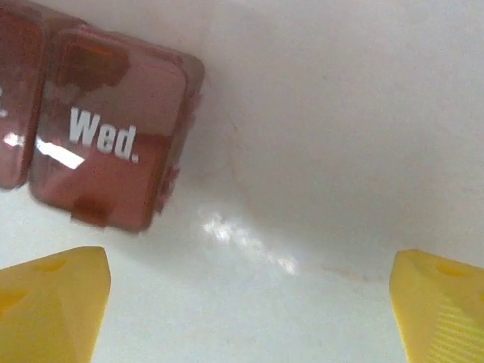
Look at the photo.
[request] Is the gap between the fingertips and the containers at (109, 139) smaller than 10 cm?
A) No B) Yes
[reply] B
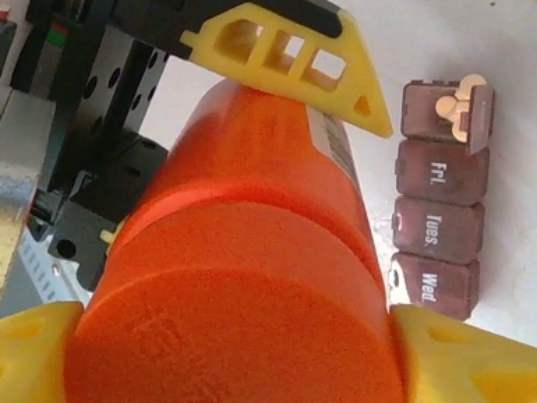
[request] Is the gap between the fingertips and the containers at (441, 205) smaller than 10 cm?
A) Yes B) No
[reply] B
